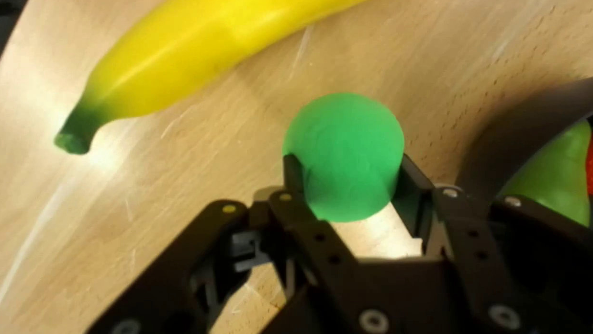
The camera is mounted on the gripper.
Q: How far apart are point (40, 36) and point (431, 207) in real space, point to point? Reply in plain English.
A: Just about 19.8 centimetres.
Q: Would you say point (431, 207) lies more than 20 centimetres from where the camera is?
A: no
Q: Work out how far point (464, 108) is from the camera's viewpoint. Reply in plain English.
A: Depth: 21.1 centimetres.
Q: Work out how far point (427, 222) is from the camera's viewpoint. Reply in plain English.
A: I'd say 13.5 centimetres.
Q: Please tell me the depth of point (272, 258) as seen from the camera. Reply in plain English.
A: 12.2 centimetres, roughly.
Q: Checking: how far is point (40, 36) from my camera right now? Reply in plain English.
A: 17.5 centimetres.
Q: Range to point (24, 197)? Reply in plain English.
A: Maybe 21.3 centimetres.
